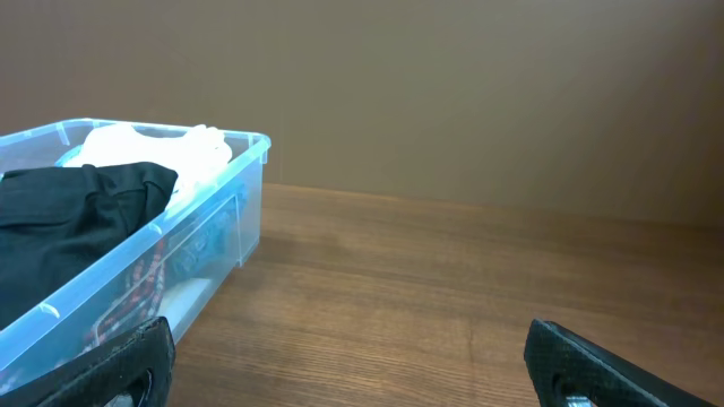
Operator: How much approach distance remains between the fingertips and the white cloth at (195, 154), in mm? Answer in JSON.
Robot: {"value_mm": 313}
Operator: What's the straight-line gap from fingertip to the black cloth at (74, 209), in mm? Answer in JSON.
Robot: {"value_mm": 258}
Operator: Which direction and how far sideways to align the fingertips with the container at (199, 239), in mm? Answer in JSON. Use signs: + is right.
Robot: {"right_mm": -144}
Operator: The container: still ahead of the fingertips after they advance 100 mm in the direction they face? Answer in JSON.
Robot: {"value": true}
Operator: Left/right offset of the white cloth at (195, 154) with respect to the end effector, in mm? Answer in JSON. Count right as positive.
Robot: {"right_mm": -182}
